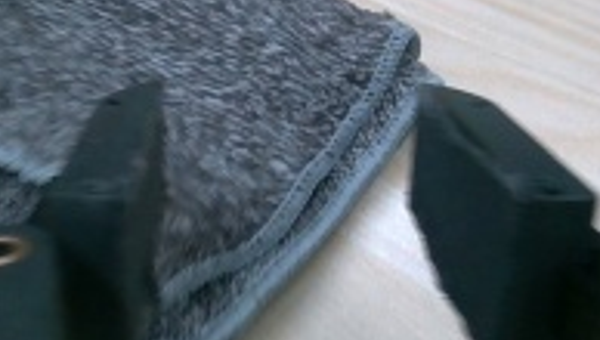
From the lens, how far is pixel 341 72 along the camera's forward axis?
0.204 metres

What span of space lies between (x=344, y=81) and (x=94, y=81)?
76mm

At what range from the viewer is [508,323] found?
0.263 feet

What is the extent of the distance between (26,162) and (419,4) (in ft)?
0.469

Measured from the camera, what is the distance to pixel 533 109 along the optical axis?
0.212 meters

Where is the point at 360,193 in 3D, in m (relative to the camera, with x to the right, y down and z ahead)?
(0.016, 0.006, 0.193)

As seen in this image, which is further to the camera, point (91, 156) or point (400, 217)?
point (400, 217)

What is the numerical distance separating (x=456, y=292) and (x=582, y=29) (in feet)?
0.559

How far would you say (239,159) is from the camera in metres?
0.183

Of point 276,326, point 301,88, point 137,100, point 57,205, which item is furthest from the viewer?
point 301,88

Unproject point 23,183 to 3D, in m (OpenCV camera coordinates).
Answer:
(-0.077, 0.004, 0.181)

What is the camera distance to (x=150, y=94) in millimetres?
100

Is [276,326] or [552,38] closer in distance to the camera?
[276,326]

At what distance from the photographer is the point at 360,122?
0.199 metres

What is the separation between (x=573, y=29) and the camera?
0.756 feet

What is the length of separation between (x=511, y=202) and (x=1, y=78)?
0.168m

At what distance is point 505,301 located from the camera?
79mm

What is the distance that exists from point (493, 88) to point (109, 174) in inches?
6.54

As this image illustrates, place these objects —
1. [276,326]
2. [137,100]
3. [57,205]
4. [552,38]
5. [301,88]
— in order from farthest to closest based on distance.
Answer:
1. [552,38]
2. [301,88]
3. [276,326]
4. [137,100]
5. [57,205]

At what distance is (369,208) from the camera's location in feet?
0.636

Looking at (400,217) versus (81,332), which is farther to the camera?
(400,217)

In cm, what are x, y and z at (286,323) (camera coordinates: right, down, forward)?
(-0.4, 3.8, 17.6)
